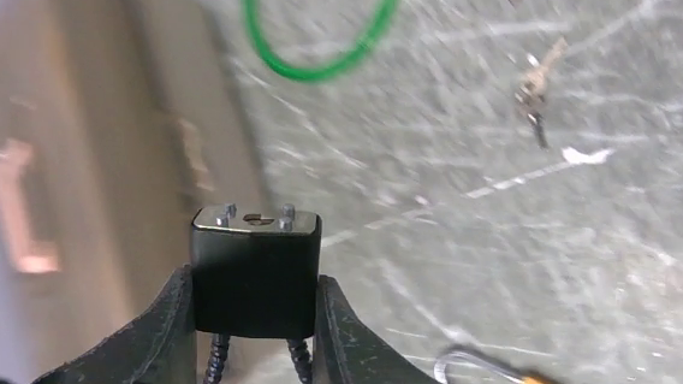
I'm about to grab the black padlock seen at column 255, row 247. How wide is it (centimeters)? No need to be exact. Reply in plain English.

The true width of the black padlock seen at column 255, row 247 is 3 centimeters.

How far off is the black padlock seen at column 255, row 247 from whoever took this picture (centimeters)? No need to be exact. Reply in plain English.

The black padlock seen at column 255, row 247 lies at roughly 13 centimeters from the camera.

